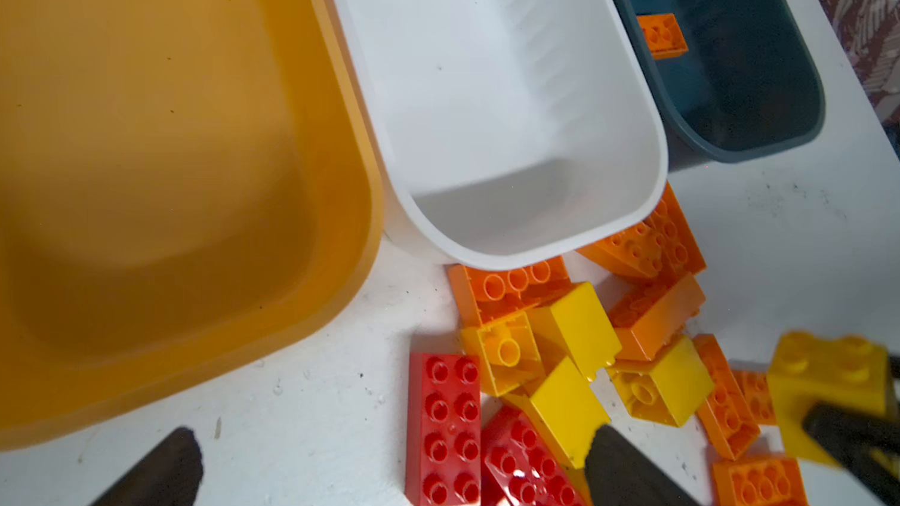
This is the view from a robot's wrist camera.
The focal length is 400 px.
Prompt: Which way, left or right, should the yellow brick at pixel x=665, y=388 be dragged across the image to reach the white tray at pixel x=518, y=132?
A) right
B) left
Response: B)

Prompt: Relative to where the yellow brick at pixel x=665, y=388 is in the frame, is the white tray at pixel x=518, y=132 up or down?
A) up
B) down
Response: A)

Prompt: Determine whether a 49cm forward translation of the gripper moves the fingertips beyond the point level with the white tray at pixel x=518, y=132.
A) Yes
B) No
Response: A)

